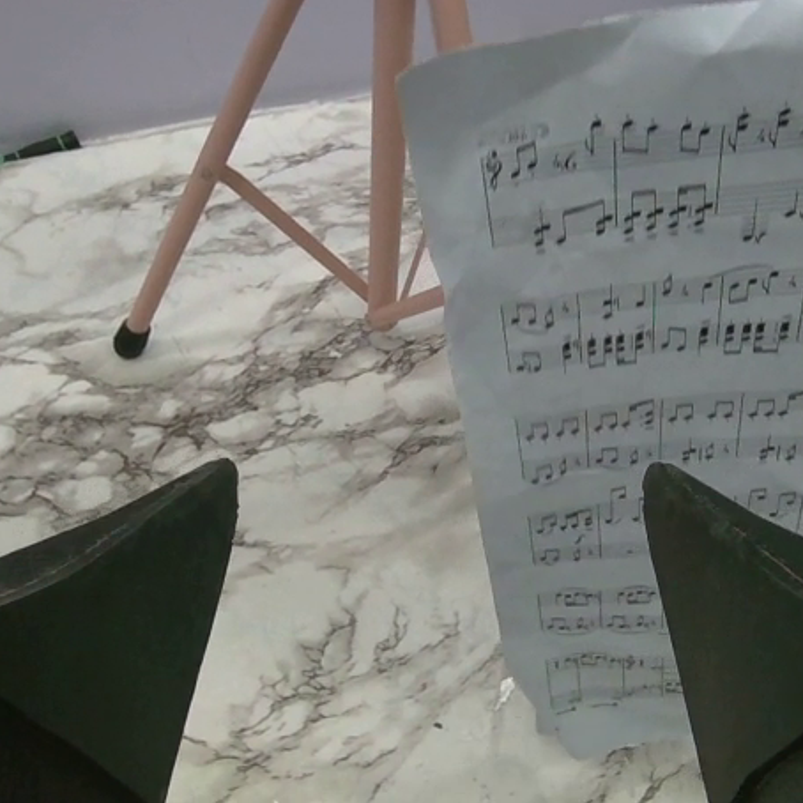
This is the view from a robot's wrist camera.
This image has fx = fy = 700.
Which direction in the picture, right or left, would the page at <731, 248> travel if it were pushed directly away from the gripper?
A. left B. right
Answer: B
Suppose the picture is rotated 270 degrees counterclockwise. Is the music stand at <204, 183> then in the top or bottom half?
A. top B. bottom
Answer: A
